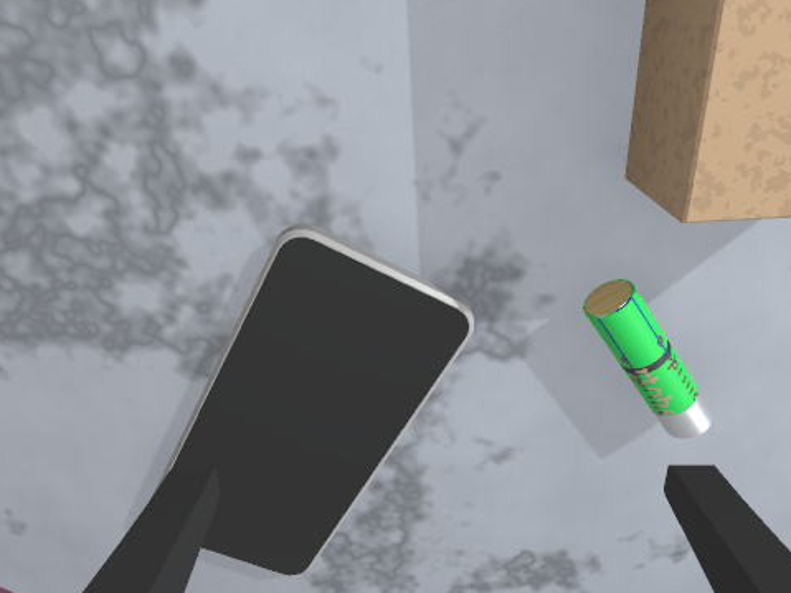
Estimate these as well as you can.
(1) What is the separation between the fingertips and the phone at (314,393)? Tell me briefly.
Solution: About 0.131 meters.
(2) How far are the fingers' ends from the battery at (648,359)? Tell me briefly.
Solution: approx 0.132 meters
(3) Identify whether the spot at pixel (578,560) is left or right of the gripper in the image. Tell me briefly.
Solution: Right.
